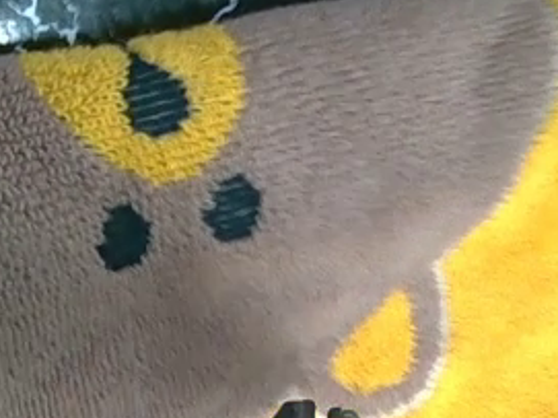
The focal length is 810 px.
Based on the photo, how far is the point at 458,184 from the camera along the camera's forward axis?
152mm

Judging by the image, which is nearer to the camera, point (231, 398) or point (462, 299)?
point (231, 398)

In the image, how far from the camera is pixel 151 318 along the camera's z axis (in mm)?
135

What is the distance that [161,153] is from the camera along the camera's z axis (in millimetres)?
128

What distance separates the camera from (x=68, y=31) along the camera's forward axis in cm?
13.9

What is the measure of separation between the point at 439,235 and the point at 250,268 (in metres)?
0.040

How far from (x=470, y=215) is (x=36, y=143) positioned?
8.3cm

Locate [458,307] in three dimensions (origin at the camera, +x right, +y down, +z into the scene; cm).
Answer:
(3.8, 2.1, 16.7)

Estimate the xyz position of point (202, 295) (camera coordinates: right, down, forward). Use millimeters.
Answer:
(-13, 15, 138)

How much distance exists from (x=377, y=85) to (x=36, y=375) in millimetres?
75

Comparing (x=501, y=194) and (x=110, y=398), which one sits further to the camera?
(x=501, y=194)

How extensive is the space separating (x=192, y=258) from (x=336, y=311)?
3.3 centimetres

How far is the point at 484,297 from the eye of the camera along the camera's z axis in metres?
0.169

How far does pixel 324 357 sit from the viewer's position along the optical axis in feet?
0.510

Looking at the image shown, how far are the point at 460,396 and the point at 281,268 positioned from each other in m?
0.059

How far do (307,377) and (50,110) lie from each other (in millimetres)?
69

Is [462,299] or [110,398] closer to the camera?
[110,398]

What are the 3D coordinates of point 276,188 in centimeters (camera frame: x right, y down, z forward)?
(0.0, -0.3, 13.6)

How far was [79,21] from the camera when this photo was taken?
140 millimetres

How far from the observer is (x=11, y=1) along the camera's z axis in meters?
0.135

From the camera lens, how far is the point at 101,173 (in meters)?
0.125
